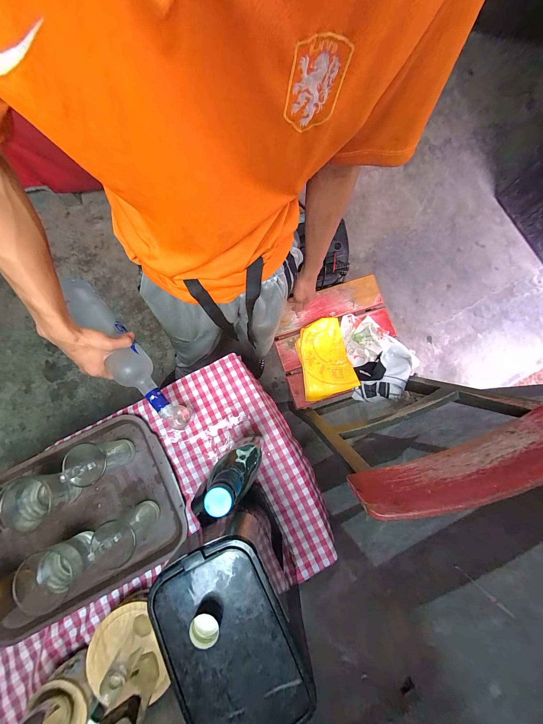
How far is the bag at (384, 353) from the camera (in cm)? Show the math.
Edge pixels: (369, 315), (369, 401)
True size ≈ 28.5 cm
Size in the image = 401 - 315 = 86 px
Focal length ≈ 250 px
Depth = focal length * true size / size in the image = 250 * 28.5 / 86 = 82.8 cm
